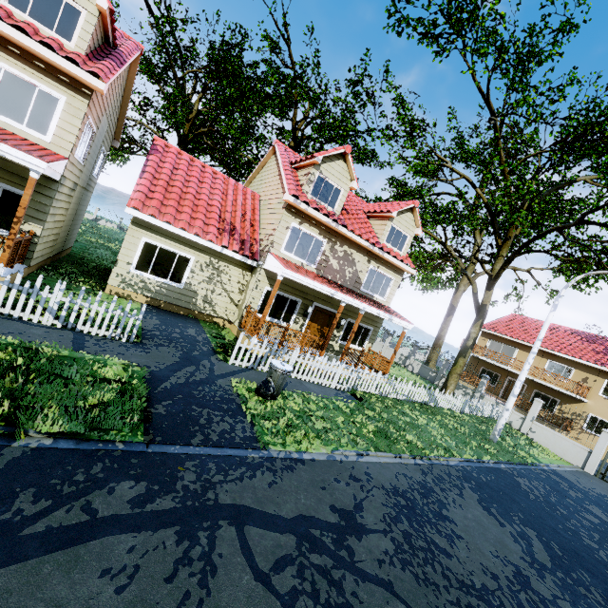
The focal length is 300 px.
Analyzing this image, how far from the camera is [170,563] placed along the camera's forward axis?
10.7 feet

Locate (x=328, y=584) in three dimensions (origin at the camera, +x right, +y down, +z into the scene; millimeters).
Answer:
(300, 3472, 3760)

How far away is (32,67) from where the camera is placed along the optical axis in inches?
331

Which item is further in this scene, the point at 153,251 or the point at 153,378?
the point at 153,251

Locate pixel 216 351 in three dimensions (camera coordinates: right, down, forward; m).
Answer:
(-2.95, 1.61, 10.20)

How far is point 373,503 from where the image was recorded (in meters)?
5.81

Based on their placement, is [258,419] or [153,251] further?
[153,251]

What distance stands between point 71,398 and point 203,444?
2249mm

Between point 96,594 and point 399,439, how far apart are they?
835cm

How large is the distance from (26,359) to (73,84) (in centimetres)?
835

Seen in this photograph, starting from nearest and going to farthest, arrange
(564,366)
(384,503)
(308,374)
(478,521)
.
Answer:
(384,503), (478,521), (308,374), (564,366)

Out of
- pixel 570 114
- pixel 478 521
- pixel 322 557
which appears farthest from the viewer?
pixel 570 114

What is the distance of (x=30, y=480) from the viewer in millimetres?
3525

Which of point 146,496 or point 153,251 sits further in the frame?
point 153,251

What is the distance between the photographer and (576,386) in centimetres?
2572

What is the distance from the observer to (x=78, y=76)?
28.1 feet

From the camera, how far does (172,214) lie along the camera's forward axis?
452 inches

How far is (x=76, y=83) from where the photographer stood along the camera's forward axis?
29.2ft

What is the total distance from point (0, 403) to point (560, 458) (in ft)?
79.2

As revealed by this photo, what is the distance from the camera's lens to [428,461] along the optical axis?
8984 mm

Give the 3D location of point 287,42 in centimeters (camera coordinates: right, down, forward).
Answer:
(-134, -2103, 2442)

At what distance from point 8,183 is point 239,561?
37.2ft

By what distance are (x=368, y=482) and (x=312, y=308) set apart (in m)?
8.71
